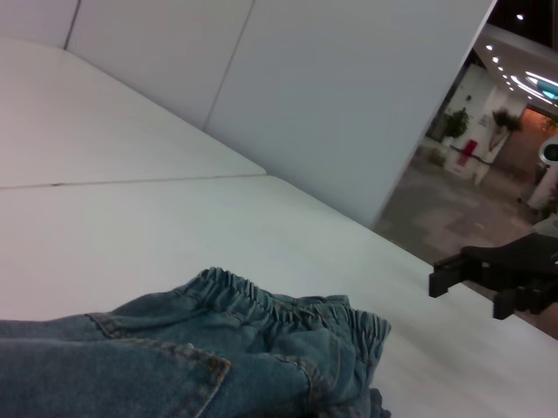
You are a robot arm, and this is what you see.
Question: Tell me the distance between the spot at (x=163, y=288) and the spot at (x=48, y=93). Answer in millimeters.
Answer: 512

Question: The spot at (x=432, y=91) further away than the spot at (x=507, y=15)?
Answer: no

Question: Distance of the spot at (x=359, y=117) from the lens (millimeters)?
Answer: 902

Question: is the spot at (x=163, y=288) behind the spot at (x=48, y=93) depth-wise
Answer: no

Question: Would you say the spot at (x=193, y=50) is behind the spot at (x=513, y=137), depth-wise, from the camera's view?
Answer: no

